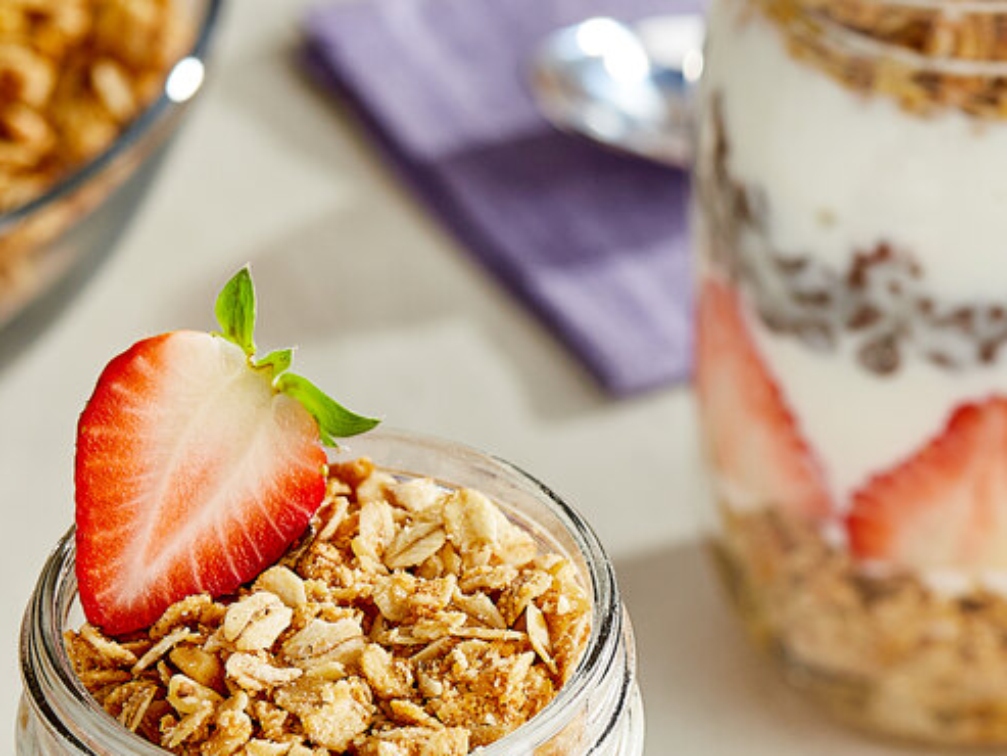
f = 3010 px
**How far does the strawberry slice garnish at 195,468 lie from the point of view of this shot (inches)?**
13 in

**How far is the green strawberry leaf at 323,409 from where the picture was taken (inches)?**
13 in

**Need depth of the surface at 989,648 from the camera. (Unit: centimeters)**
46 cm

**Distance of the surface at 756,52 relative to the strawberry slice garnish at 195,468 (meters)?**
0.14 m

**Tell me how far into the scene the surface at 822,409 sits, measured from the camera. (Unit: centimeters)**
45 cm

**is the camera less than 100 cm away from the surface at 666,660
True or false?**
True

